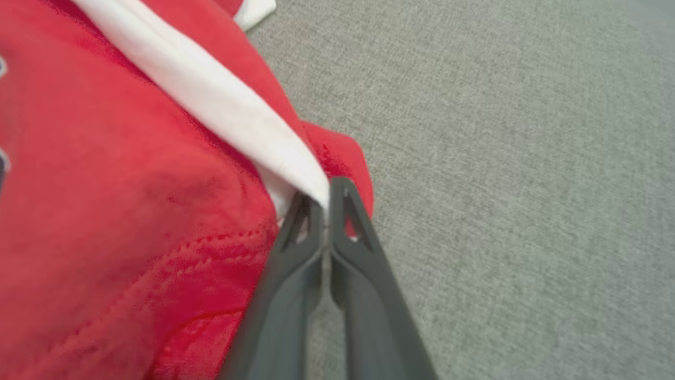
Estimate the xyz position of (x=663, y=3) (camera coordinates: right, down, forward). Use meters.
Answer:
(0.397, -0.226, 0.490)

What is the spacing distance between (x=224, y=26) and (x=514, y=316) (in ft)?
0.363

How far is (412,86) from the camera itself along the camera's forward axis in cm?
15.2

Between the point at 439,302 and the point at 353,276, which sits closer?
the point at 353,276

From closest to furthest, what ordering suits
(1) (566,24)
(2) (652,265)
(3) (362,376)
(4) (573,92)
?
1. (3) (362,376)
2. (2) (652,265)
3. (4) (573,92)
4. (1) (566,24)

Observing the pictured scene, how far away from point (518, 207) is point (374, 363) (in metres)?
0.093

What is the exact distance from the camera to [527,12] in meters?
0.201

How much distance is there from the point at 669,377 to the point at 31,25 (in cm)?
18.7

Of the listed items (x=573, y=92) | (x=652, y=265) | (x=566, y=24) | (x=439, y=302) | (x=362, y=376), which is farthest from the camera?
(x=566, y=24)

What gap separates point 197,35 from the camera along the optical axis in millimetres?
96

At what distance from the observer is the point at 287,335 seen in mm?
66

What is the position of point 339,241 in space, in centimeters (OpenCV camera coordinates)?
(0.0, 1.0, 8.2)

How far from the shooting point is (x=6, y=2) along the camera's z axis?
0.264ft

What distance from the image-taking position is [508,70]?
0.171 m

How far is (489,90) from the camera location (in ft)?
0.528

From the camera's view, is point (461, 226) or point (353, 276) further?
point (461, 226)

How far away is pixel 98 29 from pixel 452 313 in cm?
11.5

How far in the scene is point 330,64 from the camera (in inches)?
5.85

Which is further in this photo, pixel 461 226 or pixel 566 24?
pixel 566 24

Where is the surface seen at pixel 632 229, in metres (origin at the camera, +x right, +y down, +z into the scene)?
(0.099, 0.013, 0.143)

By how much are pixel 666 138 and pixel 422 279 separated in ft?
0.439

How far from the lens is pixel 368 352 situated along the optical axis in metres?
0.065

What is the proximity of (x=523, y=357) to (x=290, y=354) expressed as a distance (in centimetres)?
7.7
